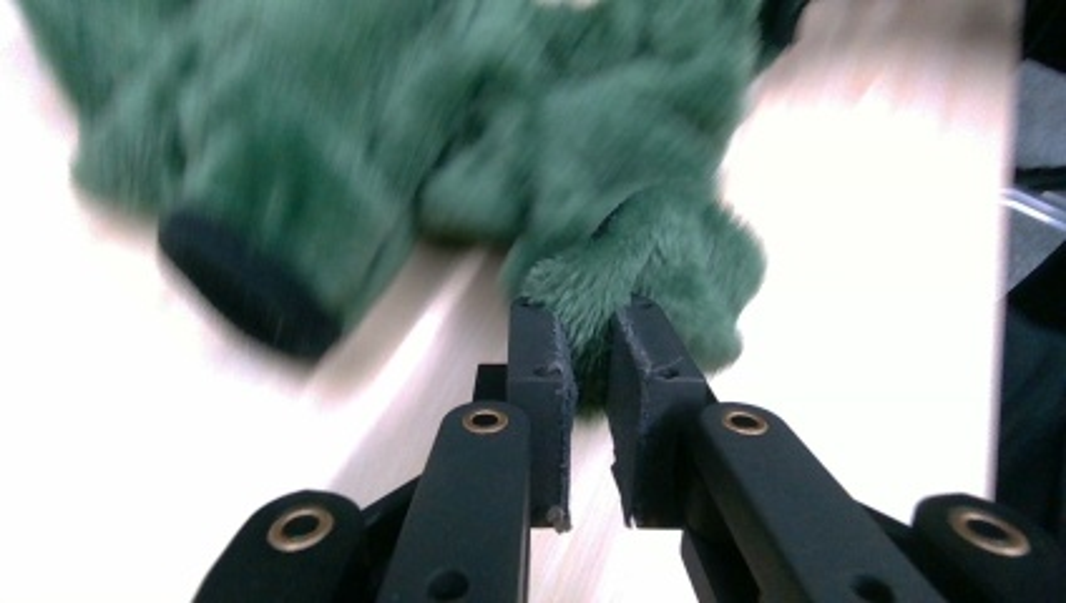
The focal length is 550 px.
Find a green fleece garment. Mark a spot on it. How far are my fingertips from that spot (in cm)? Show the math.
Where the fingertips would meet: pixel (579, 337), depth ~ 11.4 cm
Green fleece garment: pixel (353, 126), depth ~ 12.4 cm
Forward = object depth - fingertip depth = 12.4 - 11.4 = 1.0 cm
Right of the fingertips ~ -5.1 cm
Down from the fingertips ~ -4.7 cm
Straight-line distance = sqrt(forward**2 + right**2 + down**2) = sqrt(1.0**2 + (-5.1)**2 + (-4.7)**2) = 7.0 cm
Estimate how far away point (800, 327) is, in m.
0.18
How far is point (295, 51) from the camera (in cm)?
11.4
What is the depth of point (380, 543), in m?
0.06
